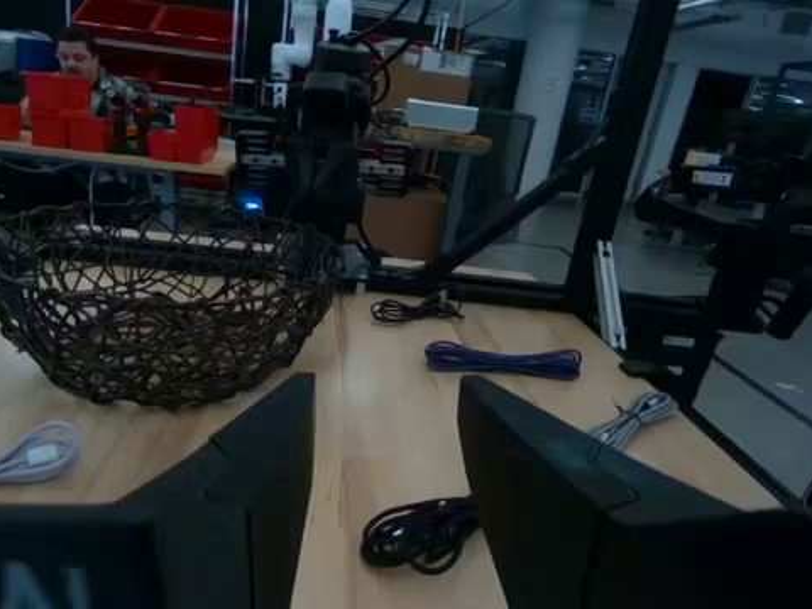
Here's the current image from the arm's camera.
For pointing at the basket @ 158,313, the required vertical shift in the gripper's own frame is down.
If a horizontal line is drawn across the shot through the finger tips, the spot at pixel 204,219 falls above it.
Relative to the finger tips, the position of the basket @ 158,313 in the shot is higher.
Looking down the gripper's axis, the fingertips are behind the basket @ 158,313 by 9 inches.
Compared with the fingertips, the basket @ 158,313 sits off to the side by 5 inches left.
